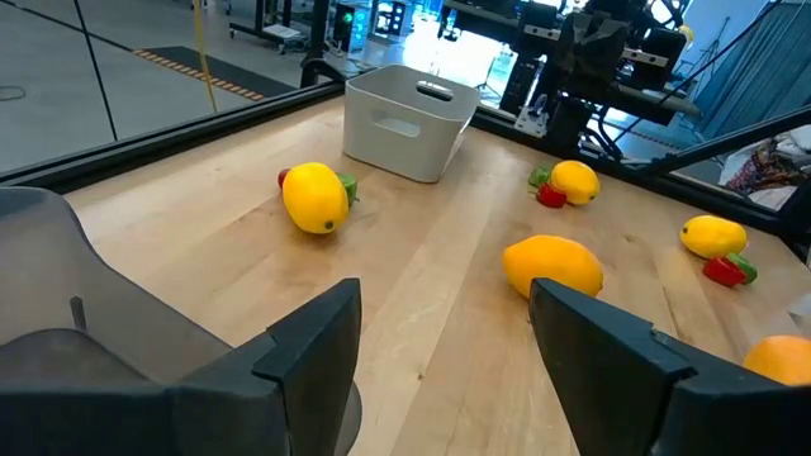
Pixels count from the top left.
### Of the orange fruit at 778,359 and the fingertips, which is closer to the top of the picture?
the fingertips

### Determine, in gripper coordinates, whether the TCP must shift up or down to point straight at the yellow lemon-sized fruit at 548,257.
down

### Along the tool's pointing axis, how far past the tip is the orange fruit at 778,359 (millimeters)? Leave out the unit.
144

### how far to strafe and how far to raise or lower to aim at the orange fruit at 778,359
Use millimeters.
right 251; down 127

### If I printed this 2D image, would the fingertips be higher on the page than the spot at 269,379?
yes

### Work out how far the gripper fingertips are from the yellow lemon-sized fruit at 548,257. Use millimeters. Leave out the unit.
226

